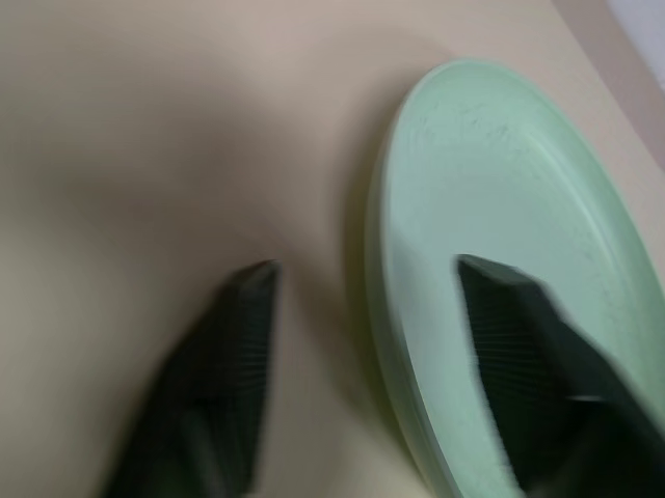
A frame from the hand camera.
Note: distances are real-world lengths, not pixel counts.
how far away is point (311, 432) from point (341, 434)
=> Close to 1.0 centimeters.
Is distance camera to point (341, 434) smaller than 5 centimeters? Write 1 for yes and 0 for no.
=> 0
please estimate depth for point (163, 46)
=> I'd say 11.4 centimeters.
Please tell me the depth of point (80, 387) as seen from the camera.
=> Roughly 8.0 centimeters from the viewpoint.
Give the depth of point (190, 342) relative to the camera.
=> It's 7.0 centimeters away.
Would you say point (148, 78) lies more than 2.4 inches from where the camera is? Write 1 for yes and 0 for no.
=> 1
